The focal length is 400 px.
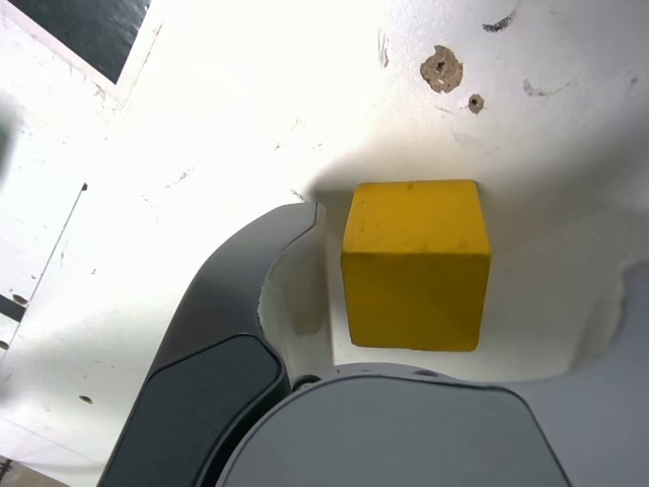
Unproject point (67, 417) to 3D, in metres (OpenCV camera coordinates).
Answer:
(-0.206, 0.141, 0.318)

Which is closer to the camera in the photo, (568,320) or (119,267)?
(568,320)

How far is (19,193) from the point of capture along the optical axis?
0.18m

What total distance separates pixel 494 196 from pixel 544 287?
47 mm

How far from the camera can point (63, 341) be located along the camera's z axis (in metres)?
0.25

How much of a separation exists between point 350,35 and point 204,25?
44 mm

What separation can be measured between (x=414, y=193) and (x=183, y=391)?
9.3cm

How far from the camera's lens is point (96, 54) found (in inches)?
5.13

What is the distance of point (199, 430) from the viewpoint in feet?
0.20

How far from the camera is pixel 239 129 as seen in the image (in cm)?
13.7

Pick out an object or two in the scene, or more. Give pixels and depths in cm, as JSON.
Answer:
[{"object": "yellow cube", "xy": [415, 262], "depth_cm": 10.7}]

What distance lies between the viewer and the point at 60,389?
289 millimetres

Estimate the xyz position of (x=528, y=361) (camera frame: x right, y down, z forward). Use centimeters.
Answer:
(9.5, 5.4, 17.9)

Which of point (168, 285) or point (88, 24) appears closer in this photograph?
point (88, 24)

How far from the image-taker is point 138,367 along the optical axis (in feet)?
0.82

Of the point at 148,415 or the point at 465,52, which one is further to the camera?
the point at 465,52

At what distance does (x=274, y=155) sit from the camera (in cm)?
14.1

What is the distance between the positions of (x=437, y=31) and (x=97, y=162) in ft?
0.44
